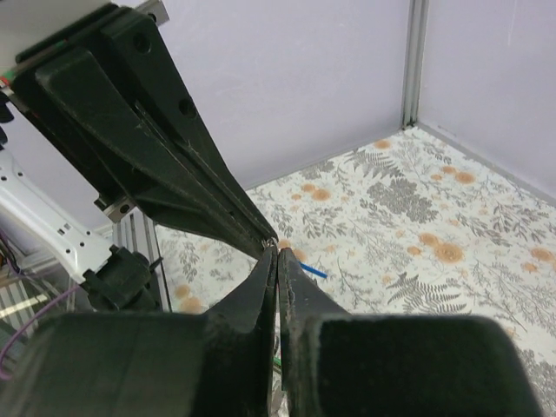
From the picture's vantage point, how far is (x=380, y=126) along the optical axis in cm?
93.3

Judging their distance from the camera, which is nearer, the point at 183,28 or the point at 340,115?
the point at 183,28

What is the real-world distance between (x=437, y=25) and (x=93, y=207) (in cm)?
86.5

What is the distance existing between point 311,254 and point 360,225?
11.6 cm

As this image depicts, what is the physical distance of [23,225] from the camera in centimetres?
42.8

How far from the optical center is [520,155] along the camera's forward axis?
0.68 m

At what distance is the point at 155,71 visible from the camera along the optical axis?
0.15m

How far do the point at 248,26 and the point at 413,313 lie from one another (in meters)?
0.60

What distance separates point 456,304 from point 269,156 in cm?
53.2

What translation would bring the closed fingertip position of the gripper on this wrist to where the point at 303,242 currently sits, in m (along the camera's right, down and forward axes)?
(0.043, 0.039, 0.499)

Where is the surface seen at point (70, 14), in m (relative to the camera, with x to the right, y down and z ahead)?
(-0.084, -0.080, 0.135)

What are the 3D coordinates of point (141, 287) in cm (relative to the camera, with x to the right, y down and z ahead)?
(-20.5, 11.0, 49.6)

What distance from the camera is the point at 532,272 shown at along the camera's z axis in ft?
1.73

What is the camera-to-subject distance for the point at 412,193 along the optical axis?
0.70m

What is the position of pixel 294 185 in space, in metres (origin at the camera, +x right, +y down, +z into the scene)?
(0.032, -0.062, 0.783)

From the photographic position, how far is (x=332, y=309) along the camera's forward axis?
82 mm

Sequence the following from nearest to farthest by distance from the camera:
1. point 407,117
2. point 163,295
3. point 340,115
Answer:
point 163,295 → point 340,115 → point 407,117

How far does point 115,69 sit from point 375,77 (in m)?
0.81

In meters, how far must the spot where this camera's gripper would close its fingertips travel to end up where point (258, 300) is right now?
0.06

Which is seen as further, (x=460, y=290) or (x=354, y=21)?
(x=354, y=21)

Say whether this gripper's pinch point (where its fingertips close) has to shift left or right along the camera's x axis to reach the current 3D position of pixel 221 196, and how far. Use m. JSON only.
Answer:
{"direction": "left", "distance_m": 0.029}

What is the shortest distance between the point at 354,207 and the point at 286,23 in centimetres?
39.9

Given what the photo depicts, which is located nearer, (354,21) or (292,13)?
(292,13)

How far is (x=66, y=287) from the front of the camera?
667 millimetres

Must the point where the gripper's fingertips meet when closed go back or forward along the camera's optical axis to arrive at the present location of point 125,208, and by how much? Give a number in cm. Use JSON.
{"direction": "forward", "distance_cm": 5.1}

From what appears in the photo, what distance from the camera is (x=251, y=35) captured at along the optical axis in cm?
67.3

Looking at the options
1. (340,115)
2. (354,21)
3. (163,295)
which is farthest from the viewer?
(340,115)
